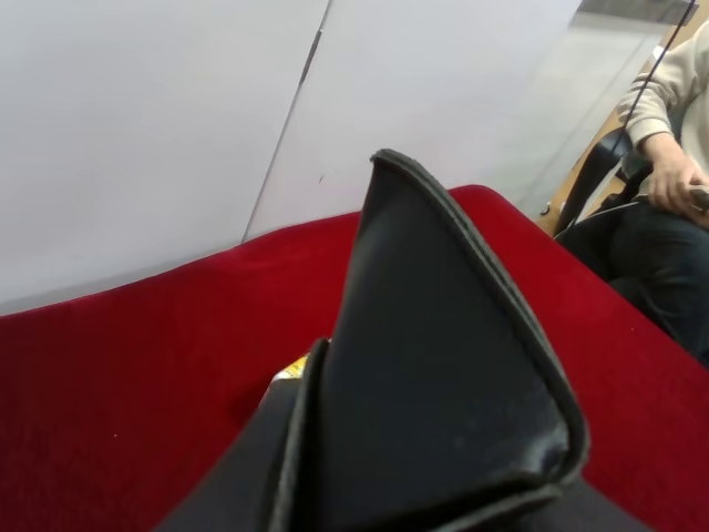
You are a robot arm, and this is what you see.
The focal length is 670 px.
Could you figure out which of the seated person at x=666, y=201 and the spot at pixel x=285, y=469 is farther away?
seated person at x=666, y=201
I'd like the distance from the camera to the spot at pixel x=625, y=113. [inches] Leave out the unit.
41.3
How far away does the spot at pixel x=474, y=255 sit from the point where this was shot (inches)? Leave out the unit.
3.6
What depth does the camera see the spot at pixel x=172, y=479 at (inches)? Leave out the unit.
17.2
How far does the camera sit from the spot at pixel x=497, y=55 (inches)? Leave out the unit.
25.0
